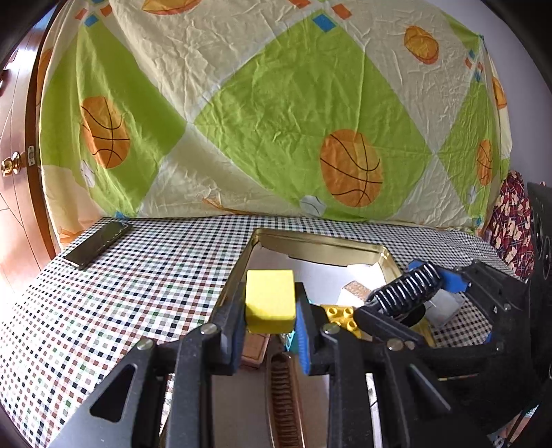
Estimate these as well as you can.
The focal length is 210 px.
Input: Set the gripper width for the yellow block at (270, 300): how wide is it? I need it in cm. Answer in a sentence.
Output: To grasp the yellow block at (270, 300), the gripper must open about 2.5 cm.
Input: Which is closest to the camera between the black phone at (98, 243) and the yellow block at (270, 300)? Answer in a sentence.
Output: Of the black phone at (98, 243) and the yellow block at (270, 300), the lower depth value goes to the yellow block.
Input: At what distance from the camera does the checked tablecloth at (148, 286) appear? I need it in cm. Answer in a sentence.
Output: The camera sees the checked tablecloth at (148, 286) at a depth of 23.9 cm.
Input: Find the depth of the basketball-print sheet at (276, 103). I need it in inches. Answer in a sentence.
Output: The distance from the camera to the basketball-print sheet at (276, 103) is 12.4 in.
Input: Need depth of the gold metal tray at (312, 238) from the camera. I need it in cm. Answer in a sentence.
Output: The estimated depth of the gold metal tray at (312, 238) from the camera is 29.6 cm.
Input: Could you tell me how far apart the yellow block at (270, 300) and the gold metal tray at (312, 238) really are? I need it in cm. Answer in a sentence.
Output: The distance from the yellow block at (270, 300) to the gold metal tray at (312, 238) is 20.7 cm.
